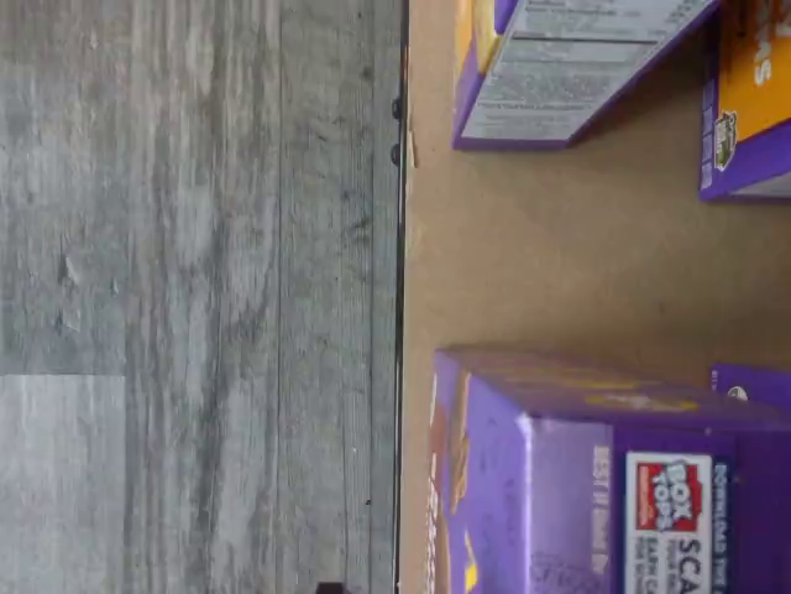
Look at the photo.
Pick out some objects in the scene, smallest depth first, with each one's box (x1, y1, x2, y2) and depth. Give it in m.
- purple cereal box: [425, 349, 791, 594], 0.111 m
- purple cereal box: [452, 0, 717, 150], 0.212 m
- purple cereal box: [700, 0, 791, 203], 0.272 m
- purple cereal box: [711, 364, 791, 410], 0.283 m

